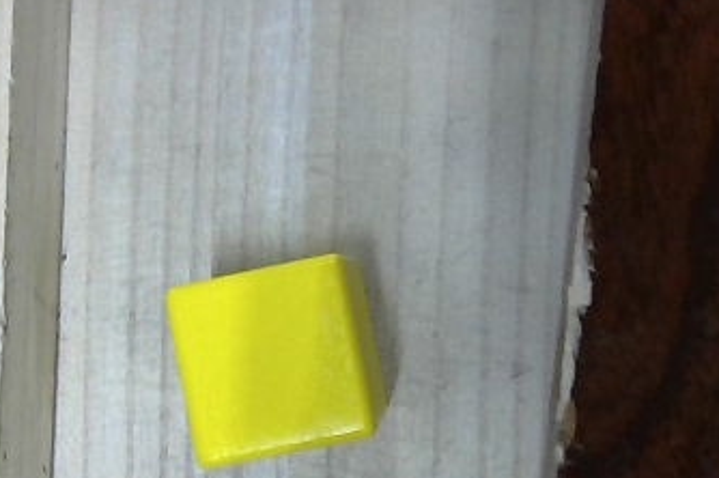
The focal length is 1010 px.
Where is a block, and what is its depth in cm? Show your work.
Position in the image: (278, 362)
Edges: (259, 270), (295, 450)
Apparent size = sqrt((295 - 259)**2 + (450 - 270)**2) = 184 px
True size ~ 4.9 cm
Depth = focal length * true size / apparent size = 1010 * 4.9 / 184 = 26.9 cm
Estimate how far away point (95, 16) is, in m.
0.32
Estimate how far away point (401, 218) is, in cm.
31.6
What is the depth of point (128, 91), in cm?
31.6
